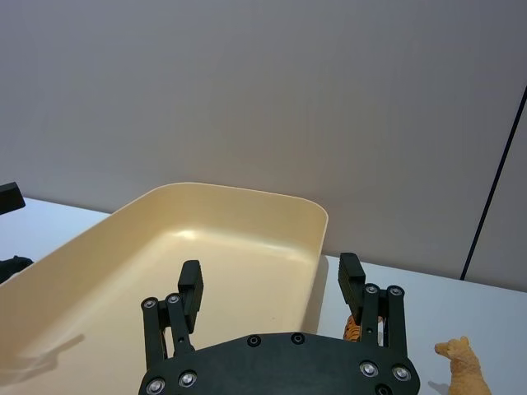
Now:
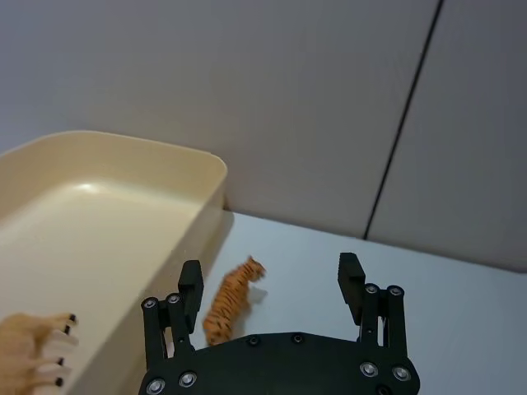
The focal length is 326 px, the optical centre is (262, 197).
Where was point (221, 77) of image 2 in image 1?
[323, 131]
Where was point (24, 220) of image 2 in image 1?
[137, 265]
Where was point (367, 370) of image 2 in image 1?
on the gripper
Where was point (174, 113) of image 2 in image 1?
[274, 164]
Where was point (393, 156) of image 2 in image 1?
[495, 197]
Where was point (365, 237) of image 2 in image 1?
[462, 277]
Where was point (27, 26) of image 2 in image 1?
[147, 96]
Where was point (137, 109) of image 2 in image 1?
[238, 161]
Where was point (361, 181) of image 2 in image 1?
[461, 222]
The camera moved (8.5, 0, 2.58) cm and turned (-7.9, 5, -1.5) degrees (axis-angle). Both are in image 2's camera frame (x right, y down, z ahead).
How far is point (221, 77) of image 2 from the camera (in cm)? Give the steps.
In image 1: (323, 131)
Lens distortion: small
With the camera's turn undone = (323, 131) rotated by (7.9, -5, 1.5) degrees = (298, 85)
Shift in x = 298 - 221 = 77 px
Pixels from centre = 298 - 262 = 36 px
Depth = (focal length * move right - pixels from centre * move ahead) / shift = (326 * 8.5 - 36 * 2.58) / 77 = (2771 - 92.88) / 77 = 2678.12 / 77 = 34.8 cm
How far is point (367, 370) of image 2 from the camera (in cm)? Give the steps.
In image 1: it moves with the camera, so can't triangulate
Estimated depth ~ 10.2 cm
